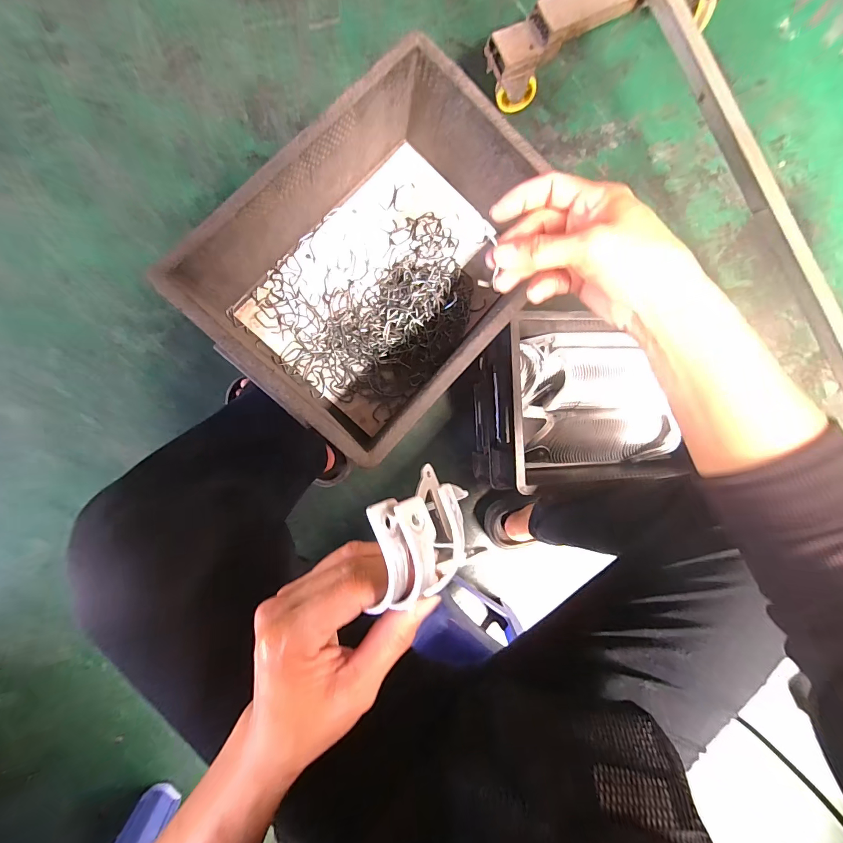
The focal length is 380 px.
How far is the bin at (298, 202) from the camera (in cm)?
39.9
